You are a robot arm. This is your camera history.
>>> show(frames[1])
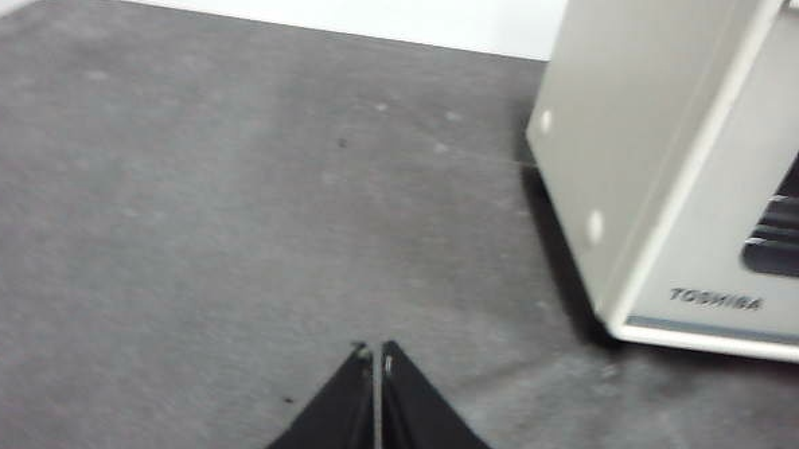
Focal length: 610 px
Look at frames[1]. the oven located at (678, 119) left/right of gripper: Right.
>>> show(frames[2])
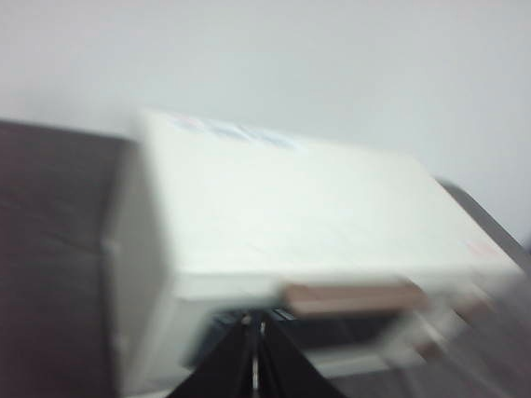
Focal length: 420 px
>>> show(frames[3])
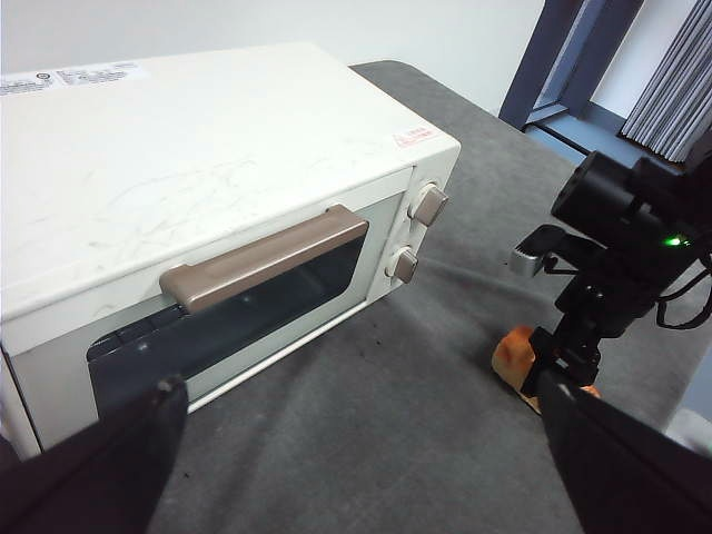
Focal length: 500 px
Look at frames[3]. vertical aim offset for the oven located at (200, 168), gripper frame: 17 mm up.
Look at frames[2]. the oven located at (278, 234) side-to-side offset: 16 mm to the right.
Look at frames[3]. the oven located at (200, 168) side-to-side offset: 106 mm to the left.
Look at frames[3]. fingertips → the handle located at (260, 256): 189 mm.
